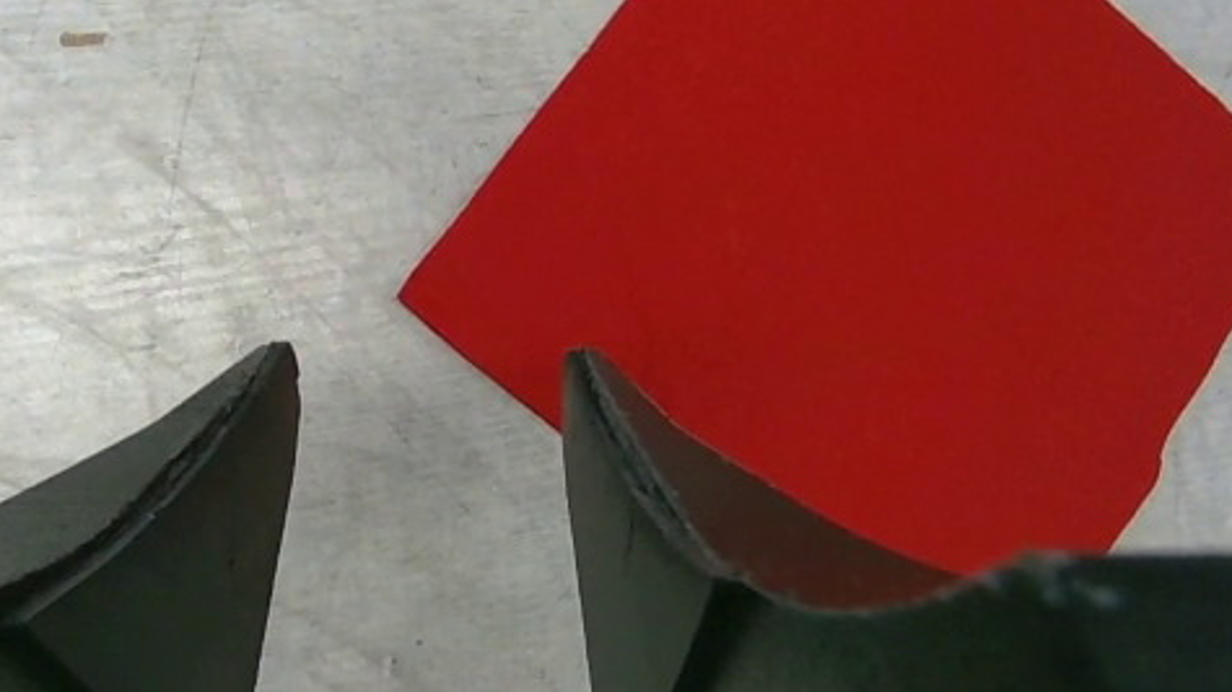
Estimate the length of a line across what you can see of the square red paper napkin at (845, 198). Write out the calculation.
True size ≈ 19.9 cm
Edges: (617, 17), (1160, 450)
Apparent size = sqrt((1160 - 617)^2 + (450 - 17)^2) = 695 px
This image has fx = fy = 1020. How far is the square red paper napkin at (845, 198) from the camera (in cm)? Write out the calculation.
Distance from the camera = focal length * true size / apparent size = 1020 * 19.9 / 695 = 29.2 cm
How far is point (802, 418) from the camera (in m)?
0.27
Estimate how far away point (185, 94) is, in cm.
25.2
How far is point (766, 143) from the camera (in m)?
0.28
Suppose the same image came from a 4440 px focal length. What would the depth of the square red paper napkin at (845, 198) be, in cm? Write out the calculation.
Distance from the camera = focal length * true size / apparent size = 4440 * 19.9 / 695 = 127.1 cm
